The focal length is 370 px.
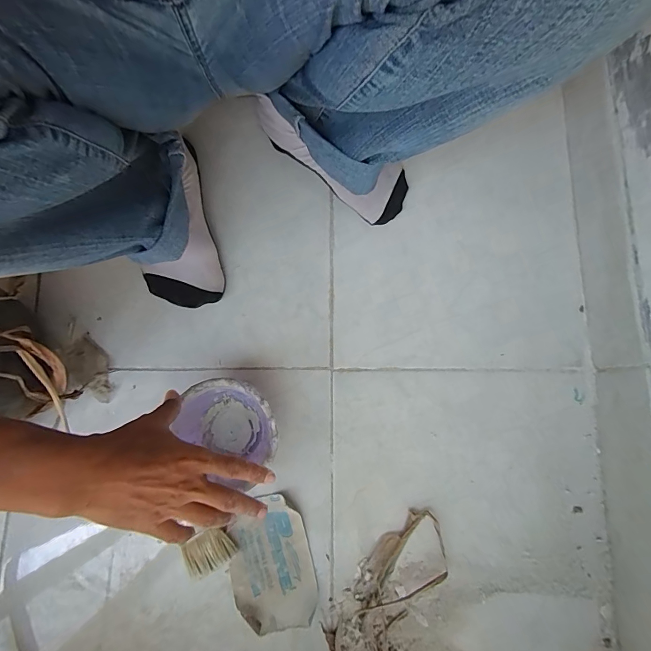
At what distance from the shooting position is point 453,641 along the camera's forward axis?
429 mm

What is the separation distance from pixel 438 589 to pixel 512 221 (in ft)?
1.58

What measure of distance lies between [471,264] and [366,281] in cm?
14.3

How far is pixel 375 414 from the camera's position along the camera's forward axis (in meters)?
0.47

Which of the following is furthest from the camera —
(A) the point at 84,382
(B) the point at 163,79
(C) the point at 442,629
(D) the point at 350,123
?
(A) the point at 84,382

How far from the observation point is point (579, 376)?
47.5cm

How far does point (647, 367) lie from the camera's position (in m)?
0.39

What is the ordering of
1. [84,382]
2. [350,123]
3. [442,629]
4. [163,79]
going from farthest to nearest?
[84,382]
[442,629]
[350,123]
[163,79]

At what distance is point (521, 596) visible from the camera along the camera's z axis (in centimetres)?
43.2

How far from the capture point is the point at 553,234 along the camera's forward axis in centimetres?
51.7

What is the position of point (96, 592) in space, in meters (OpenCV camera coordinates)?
(-0.273, 0.319, 0.447)

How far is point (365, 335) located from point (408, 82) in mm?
308

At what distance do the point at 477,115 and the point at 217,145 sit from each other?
0.38 meters

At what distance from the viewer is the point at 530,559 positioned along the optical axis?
439 millimetres

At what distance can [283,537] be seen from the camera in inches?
17.80

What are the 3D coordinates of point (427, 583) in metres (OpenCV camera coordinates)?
(0.118, 0.300, 0.435)

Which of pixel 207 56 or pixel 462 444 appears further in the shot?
pixel 462 444

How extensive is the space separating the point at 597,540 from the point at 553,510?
55 millimetres

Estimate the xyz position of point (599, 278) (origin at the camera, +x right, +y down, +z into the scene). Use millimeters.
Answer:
(342, -59, 469)

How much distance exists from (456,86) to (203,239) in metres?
0.35

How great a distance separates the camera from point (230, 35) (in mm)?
305

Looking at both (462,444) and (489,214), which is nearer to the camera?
(462,444)

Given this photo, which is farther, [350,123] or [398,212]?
[398,212]
